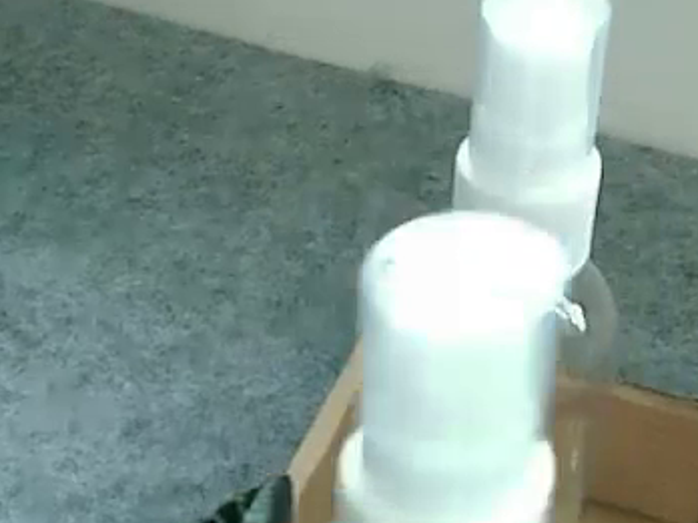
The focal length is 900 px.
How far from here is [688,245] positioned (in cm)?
30.9

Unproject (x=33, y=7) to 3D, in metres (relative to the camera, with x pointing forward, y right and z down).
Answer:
(0.453, -0.151, -0.122)

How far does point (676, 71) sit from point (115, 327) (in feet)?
0.73

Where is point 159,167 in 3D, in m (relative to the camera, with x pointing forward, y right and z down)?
(0.350, -0.072, -0.035)

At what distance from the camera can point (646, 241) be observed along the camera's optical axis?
1.024 ft

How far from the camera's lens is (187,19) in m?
0.44

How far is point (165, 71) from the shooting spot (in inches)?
15.88

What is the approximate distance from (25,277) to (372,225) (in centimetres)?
11.7

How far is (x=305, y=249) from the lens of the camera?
0.31 meters

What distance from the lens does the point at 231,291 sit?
0.30 meters

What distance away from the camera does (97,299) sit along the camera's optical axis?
0.29m

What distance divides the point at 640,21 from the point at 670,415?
0.18 m

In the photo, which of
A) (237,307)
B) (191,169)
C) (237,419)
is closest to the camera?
(237,419)

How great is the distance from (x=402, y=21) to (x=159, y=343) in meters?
0.18

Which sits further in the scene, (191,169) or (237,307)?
(191,169)

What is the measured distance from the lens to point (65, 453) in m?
0.25

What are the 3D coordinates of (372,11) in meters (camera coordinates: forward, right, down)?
(0.389, 0.010, -0.105)

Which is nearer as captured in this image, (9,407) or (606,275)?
(9,407)

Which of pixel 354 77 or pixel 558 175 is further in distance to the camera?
pixel 354 77

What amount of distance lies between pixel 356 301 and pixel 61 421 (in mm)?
96

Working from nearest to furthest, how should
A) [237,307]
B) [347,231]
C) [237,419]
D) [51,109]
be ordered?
[237,419] < [237,307] < [347,231] < [51,109]

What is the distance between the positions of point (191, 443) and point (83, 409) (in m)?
0.04

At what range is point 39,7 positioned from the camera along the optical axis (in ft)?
1.49
